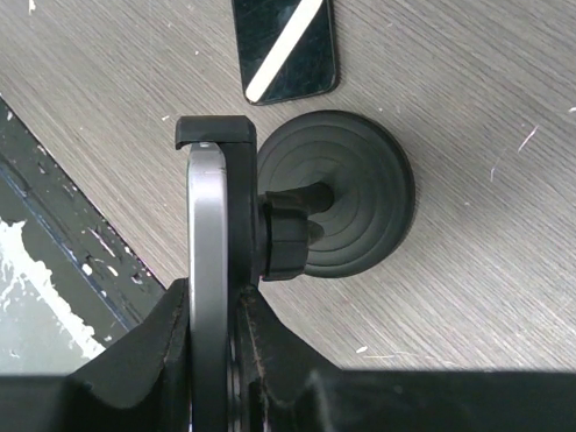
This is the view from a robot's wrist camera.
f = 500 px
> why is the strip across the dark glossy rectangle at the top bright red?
that strip is actually white, not red.
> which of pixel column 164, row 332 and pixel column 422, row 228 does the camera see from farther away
pixel column 422, row 228
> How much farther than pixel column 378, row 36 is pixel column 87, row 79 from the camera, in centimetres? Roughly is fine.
about 11 cm
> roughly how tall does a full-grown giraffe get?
a full-grown giraffe is usually about 4.5 to 5.5 metres tall.
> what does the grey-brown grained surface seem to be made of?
wood or wood-look laminate
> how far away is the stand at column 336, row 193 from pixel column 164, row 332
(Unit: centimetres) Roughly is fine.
about 25 cm
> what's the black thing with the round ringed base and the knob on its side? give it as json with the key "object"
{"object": "device stand"}
